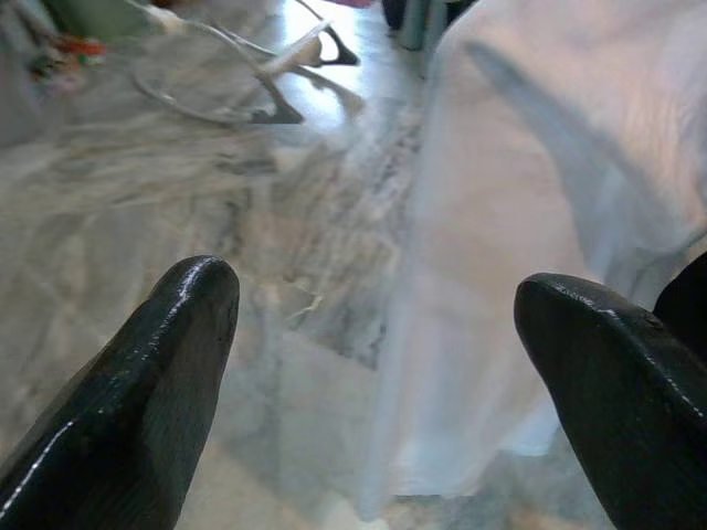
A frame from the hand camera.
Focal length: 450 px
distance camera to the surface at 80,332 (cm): 92.8
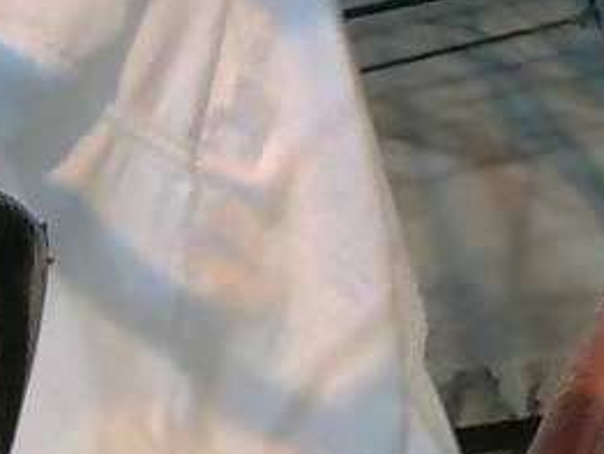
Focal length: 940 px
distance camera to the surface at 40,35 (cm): 21.7
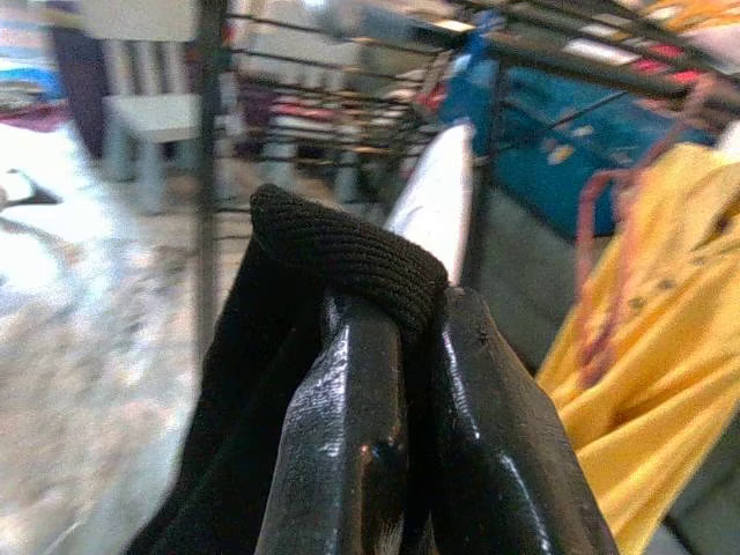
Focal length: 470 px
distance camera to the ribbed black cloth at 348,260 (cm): 7.5
